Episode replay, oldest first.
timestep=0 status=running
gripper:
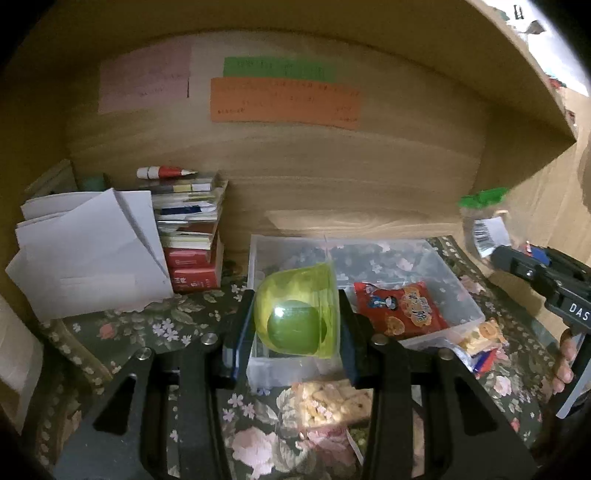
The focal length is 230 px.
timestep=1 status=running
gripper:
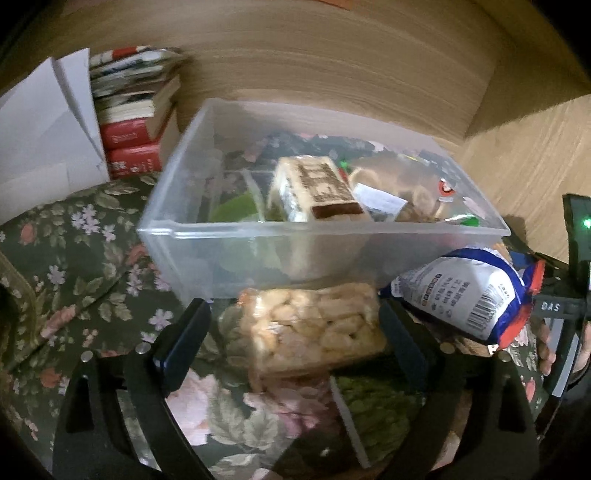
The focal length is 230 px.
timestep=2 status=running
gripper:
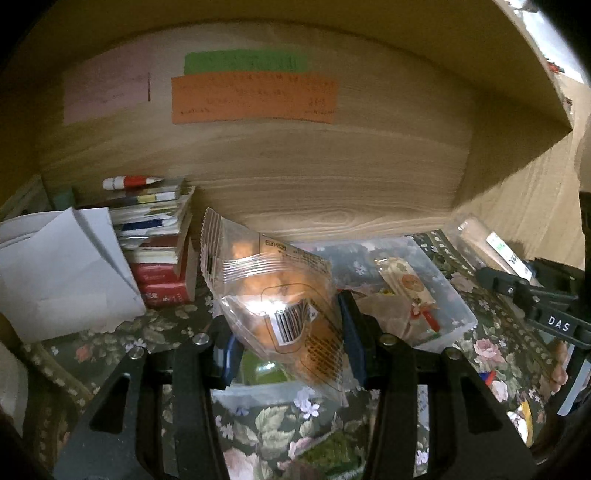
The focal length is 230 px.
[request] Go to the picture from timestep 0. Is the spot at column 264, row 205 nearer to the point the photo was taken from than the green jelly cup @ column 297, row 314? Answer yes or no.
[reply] no
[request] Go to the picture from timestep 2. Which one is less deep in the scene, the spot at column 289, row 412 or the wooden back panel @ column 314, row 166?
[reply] It looks like the spot at column 289, row 412 is nearer.
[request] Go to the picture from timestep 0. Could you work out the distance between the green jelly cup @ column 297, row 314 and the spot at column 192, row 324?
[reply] It comes to 17.0 centimeters.
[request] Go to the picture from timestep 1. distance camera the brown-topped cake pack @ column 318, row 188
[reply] Its depth is about 12.9 centimeters.
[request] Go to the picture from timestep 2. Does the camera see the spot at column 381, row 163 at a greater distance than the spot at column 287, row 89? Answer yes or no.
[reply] yes
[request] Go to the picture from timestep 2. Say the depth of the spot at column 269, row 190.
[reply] Looks like 30.8 centimeters.
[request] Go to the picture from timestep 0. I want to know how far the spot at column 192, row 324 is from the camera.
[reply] The camera is 20.9 centimeters from the spot at column 192, row 324.
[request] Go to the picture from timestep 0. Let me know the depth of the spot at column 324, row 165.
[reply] Looks like 32.0 centimeters.
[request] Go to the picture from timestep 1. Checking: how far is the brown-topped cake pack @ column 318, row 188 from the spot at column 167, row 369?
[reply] Best guess: 11.6 centimeters.
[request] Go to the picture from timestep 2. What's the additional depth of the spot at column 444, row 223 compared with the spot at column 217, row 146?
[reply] The spot at column 444, row 223 is 19.3 centimeters farther back.
